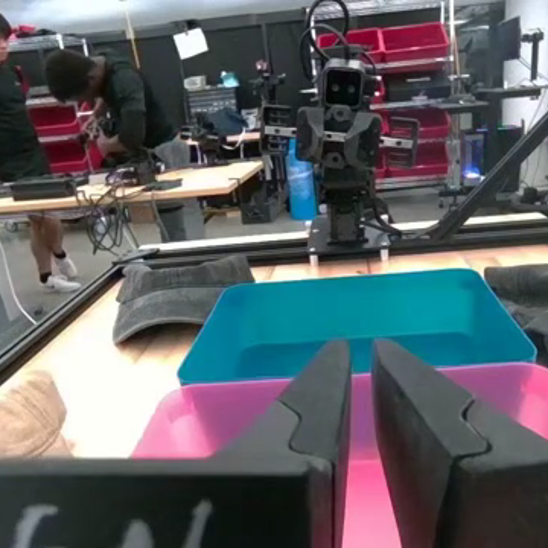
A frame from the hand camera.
the pink tray near (207, 411) alignment move from the gripper axis	left: 8.9 cm and down: 15.1 cm
the pink tray near (207, 411) distance to camera	34.7 cm
